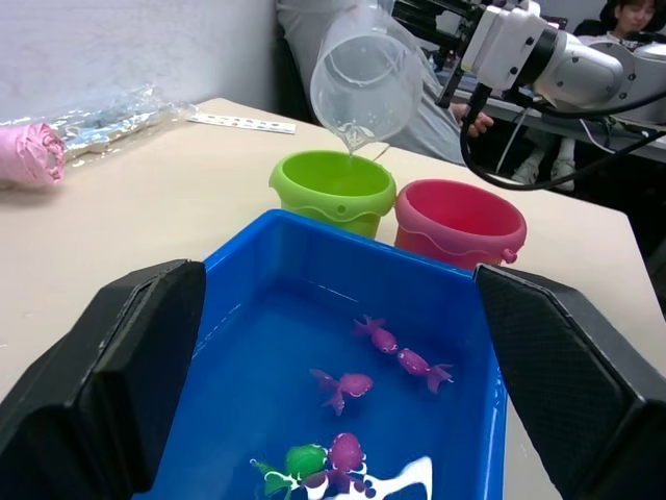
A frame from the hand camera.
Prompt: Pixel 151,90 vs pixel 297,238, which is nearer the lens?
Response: pixel 297,238

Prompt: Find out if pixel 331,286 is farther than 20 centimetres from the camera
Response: Yes

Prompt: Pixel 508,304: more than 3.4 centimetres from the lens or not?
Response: Yes

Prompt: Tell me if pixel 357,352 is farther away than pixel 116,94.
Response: No

